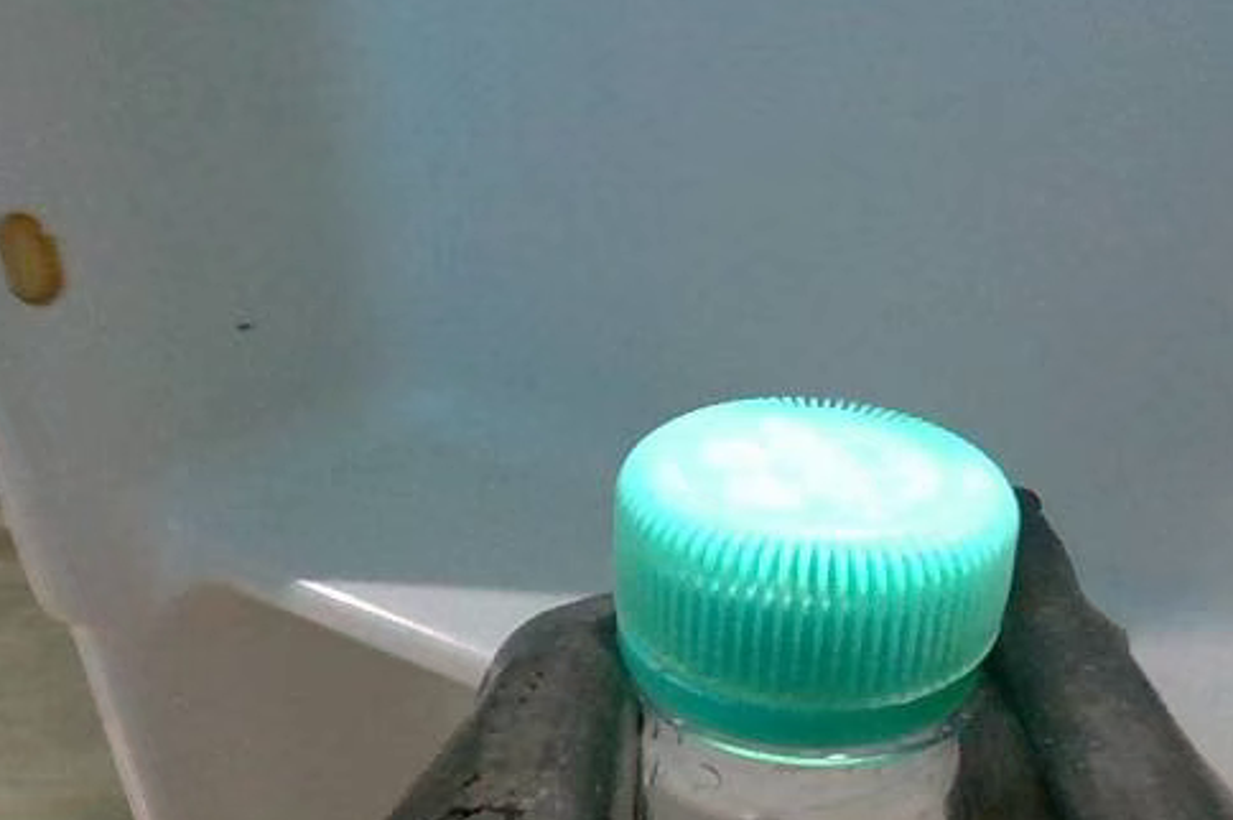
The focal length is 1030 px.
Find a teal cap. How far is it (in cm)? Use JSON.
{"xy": [816, 546], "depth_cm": 6.9}
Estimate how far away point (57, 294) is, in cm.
17.0
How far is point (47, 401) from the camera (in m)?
0.17
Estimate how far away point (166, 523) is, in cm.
18.3
